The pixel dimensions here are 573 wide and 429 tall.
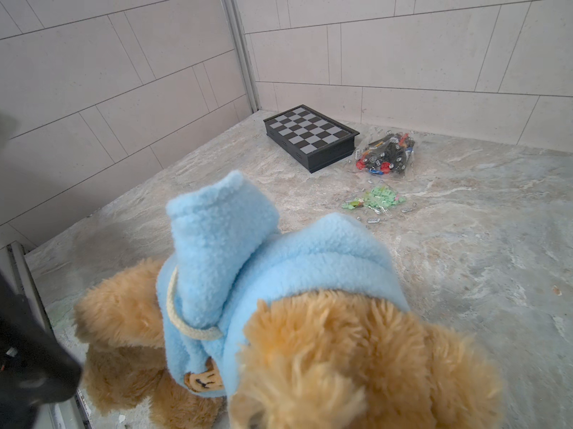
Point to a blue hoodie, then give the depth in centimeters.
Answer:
(256, 266), 9.4 centimeters

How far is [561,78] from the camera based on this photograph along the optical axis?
403 millimetres

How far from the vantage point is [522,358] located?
220 millimetres

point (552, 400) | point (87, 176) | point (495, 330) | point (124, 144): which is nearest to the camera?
point (552, 400)

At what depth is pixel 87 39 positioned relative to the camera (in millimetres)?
550

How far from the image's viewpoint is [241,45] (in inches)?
30.98

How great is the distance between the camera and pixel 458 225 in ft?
1.14

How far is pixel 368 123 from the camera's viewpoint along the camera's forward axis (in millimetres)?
658

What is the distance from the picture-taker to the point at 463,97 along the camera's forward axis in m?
0.50

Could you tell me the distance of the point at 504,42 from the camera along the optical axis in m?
0.43

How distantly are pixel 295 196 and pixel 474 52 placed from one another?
407 mm

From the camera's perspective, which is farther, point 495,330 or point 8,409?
point 495,330

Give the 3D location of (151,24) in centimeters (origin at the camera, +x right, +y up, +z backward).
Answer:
(-32.9, 43.3, -62.6)

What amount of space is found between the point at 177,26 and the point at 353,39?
45.4 centimetres

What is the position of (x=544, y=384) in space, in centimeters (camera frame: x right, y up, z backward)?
(23.2, -14.2, -20.4)

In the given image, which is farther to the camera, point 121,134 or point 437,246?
point 121,134

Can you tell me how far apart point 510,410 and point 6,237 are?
868 mm

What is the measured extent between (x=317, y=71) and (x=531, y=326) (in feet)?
2.17

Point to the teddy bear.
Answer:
(331,353)
